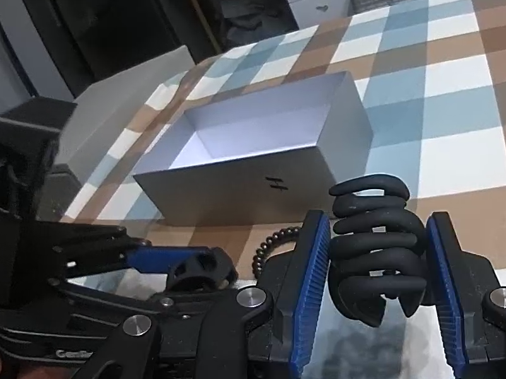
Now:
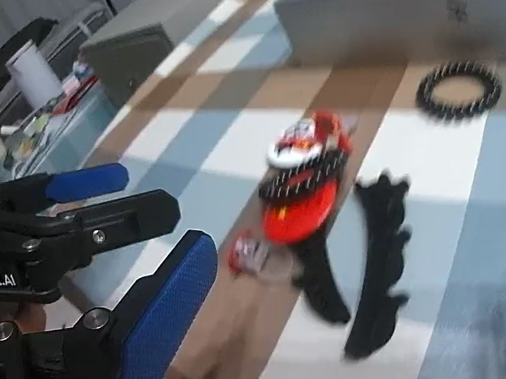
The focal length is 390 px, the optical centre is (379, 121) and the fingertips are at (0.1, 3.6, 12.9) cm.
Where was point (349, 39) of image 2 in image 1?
[200, 205]
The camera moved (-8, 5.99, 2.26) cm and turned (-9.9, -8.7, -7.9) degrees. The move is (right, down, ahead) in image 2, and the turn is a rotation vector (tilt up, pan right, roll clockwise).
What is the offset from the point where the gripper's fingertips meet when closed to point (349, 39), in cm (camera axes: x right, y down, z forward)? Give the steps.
In image 1: (200, 205)
Lens distortion: too large to triangulate
Estimated depth ~ 28.5 cm
Right of the camera = (x - centre x) * depth / focal length = (349 - 379) * 28.5 / 390 = -2.2 cm
Down from the camera = (y - centre y) * depth / focal length = (39 - 121) * 28.5 / 390 = -6.0 cm
From the fingertips = (right, down, depth) - fingertips = (-2.2, -6.0, 28.5) - (0.1, 3.6, 12.9) = (-2.3, -9.6, 15.6) cm
Would closing now pinch that exact spot? no
